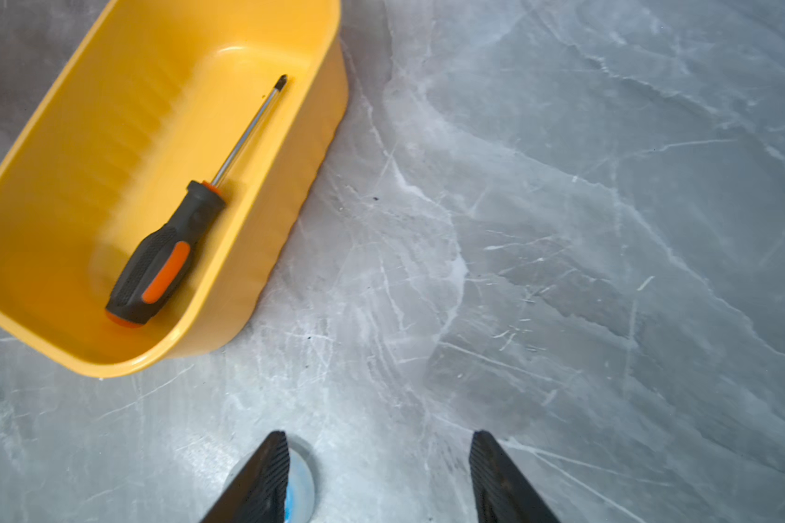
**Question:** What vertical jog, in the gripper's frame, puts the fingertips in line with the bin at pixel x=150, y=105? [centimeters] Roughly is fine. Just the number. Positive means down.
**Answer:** -9

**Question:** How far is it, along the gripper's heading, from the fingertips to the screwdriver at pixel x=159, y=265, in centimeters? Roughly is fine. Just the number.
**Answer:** 11

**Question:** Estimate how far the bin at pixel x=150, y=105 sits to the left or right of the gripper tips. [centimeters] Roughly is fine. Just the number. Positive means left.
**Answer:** +18

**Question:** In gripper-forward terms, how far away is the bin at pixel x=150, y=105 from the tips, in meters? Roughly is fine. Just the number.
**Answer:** 0.21

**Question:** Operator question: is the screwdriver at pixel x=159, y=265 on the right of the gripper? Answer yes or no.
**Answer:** No

